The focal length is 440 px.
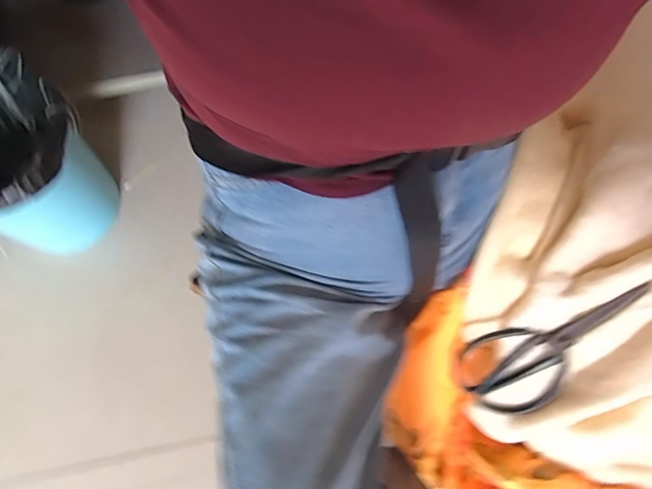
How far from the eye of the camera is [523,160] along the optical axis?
0.411 metres

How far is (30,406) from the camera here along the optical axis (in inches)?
30.09

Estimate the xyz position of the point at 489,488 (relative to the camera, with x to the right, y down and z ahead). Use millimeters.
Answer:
(205, 309, 548)

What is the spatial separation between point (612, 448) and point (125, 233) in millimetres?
827

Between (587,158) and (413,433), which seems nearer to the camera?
(587,158)

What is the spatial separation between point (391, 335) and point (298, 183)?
195 millimetres

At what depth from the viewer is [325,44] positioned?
0.204 m

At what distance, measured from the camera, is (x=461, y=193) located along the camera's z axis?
1.216 ft

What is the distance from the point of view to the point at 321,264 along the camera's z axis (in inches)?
15.25

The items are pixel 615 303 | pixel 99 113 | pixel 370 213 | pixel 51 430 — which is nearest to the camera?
pixel 370 213

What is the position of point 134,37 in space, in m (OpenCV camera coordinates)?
(-0.345, -0.370, 0.796)

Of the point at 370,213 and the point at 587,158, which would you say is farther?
the point at 587,158

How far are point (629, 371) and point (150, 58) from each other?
83.3 cm

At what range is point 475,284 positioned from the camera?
439 millimetres

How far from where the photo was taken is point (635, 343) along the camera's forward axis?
0.392 metres

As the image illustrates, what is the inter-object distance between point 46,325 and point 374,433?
67.8 cm

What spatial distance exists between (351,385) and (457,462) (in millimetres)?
304

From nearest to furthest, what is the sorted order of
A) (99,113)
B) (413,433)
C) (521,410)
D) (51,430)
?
(521,410)
(413,433)
(51,430)
(99,113)

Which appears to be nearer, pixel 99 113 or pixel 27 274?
pixel 27 274

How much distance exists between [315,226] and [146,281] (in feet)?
1.924

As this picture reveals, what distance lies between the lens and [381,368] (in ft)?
1.339

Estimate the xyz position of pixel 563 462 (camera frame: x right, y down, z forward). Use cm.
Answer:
(24.7, 22.8, 45.7)

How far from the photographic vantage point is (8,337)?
76.7cm
